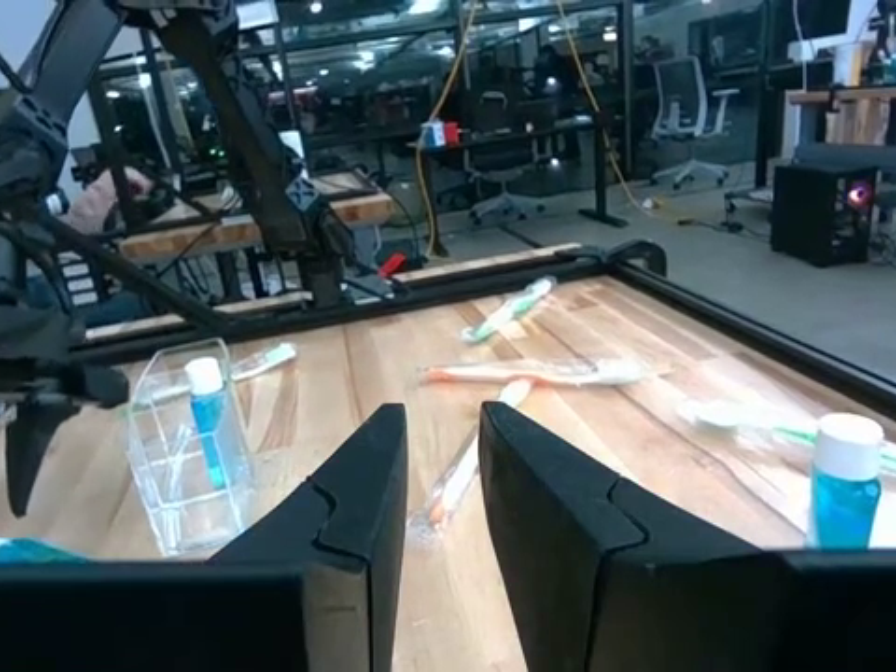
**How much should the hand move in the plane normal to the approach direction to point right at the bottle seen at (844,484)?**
Right 17.2 centimetres, down 8.9 centimetres.

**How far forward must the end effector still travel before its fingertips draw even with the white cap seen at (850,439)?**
11.7 centimetres.

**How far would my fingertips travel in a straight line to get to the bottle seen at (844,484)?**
22.5 centimetres.

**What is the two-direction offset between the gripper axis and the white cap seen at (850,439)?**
Right 17.1 centimetres, down 6.9 centimetres.

